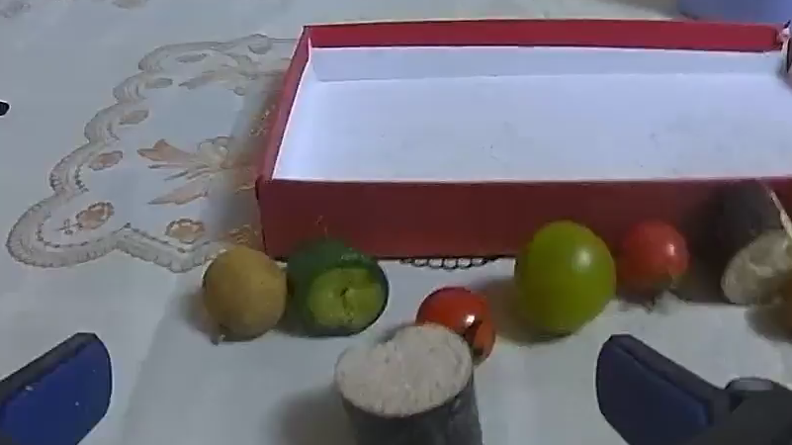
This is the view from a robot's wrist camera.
<question>Suppose the right side of the image were blacked out. Would the yellowish fruit @ (246, 287) be hidden?</question>
<answer>No</answer>
<question>If someone looks at a mirrored copy of this photo, which side, right or left, should they search for the yellowish fruit @ (246, 287)?</question>
<answer>Right</answer>
